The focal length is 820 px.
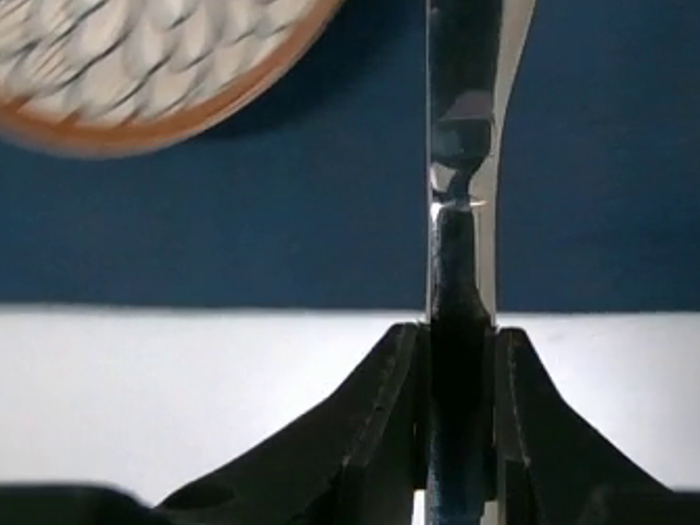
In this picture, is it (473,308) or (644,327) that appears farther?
(644,327)

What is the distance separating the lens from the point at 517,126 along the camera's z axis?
0.253 metres

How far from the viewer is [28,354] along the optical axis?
1.188 feet

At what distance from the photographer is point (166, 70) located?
0.284 m

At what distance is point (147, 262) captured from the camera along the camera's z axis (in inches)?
12.70

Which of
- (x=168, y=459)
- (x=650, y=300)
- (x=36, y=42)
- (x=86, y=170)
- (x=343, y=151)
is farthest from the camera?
(x=168, y=459)

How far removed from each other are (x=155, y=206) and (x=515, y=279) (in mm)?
136

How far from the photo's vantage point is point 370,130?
0.274 meters

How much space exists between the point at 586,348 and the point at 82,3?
0.209 meters

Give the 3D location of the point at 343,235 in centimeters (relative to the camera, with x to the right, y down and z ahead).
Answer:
(-0.1, -0.9, 28.7)

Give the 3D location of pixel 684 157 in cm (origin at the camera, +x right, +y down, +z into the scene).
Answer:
(10.0, -3.1, 23.3)

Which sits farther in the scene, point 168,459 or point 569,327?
point 168,459

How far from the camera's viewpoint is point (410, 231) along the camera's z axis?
27.7 centimetres

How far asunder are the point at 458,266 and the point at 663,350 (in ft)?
0.475

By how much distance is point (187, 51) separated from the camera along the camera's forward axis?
282 mm

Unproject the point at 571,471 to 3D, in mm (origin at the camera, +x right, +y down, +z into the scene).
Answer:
(22, 21, 80)

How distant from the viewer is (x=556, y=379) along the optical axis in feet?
0.885

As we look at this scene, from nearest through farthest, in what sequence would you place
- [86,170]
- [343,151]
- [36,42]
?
[343,151] < [36,42] < [86,170]

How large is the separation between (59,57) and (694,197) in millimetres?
219

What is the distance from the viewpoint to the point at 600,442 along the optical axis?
0.294 ft

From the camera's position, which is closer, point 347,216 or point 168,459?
point 347,216

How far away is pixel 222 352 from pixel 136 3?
128 millimetres

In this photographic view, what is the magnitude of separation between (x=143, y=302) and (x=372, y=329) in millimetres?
92
